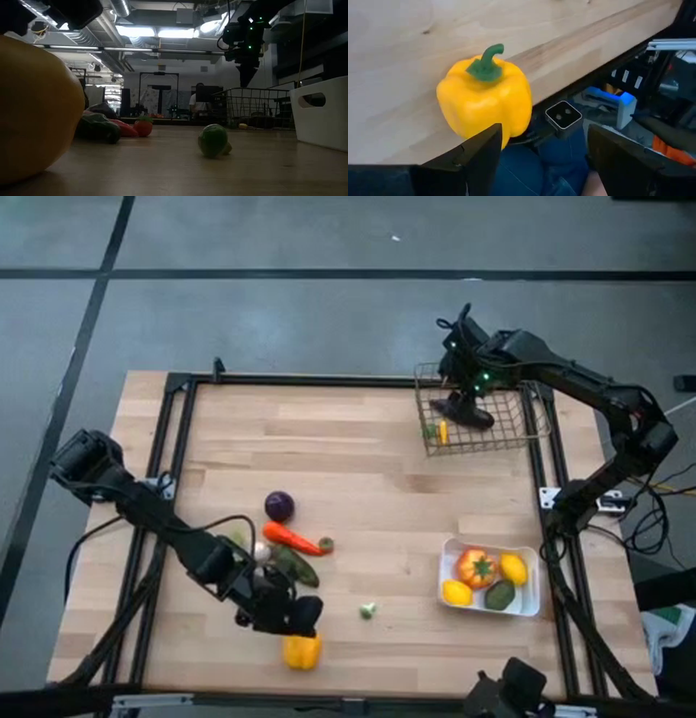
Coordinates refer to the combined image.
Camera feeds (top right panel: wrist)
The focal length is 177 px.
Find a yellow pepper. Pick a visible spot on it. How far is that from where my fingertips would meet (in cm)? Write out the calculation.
Where the fingertips would meet: pixel (539, 130), depth ≈ 11.0 cm
Yellow pepper: pixel (484, 98), depth ≈ 12.9 cm
Ahead = object depth - fingertip depth = 12.9 - 11.0 = 1.9 cm
Right of the fingertips ≈ -3.9 cm
Down from the fingertips ≈ -2.0 cm
Total distance = √(ahead² + right² + down²) = √(1.9² + (-3.9)² + (-2.0)²) = 4.8 cm
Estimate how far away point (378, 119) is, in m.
0.154
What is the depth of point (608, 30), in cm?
28.3
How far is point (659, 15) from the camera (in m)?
0.359
